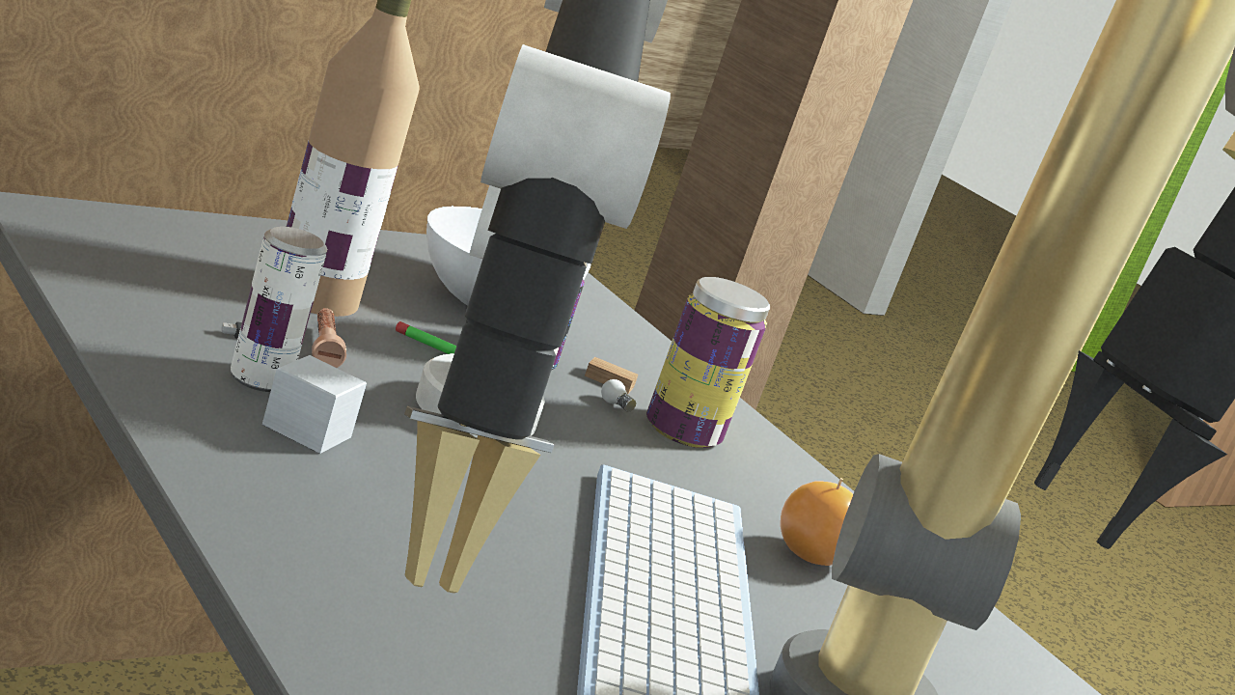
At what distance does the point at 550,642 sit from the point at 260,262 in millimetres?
419

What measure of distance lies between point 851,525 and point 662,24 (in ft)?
15.178

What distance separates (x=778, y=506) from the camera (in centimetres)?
145.9

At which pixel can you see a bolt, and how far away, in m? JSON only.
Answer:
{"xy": [328, 341], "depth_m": 1.409}

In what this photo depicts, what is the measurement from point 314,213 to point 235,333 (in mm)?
150

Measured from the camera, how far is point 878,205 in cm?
464.7

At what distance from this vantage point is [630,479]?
137.7 cm

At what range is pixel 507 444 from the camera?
3.176 ft

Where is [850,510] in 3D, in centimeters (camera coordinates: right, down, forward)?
(16.8, 11.7, 113.7)

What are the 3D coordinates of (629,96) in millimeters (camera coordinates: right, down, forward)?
(7, -148, 931)

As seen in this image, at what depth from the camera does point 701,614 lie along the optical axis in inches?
46.83

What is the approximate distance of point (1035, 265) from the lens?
3.174 feet

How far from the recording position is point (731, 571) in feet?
4.165

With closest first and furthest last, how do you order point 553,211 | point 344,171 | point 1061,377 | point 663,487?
point 553,211
point 1061,377
point 663,487
point 344,171

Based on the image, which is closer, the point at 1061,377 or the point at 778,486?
the point at 1061,377

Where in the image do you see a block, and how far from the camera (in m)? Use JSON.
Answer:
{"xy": [314, 403], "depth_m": 1.259}

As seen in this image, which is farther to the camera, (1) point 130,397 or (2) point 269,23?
(2) point 269,23

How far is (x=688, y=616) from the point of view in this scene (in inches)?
46.46

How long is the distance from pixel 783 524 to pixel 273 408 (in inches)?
17.40
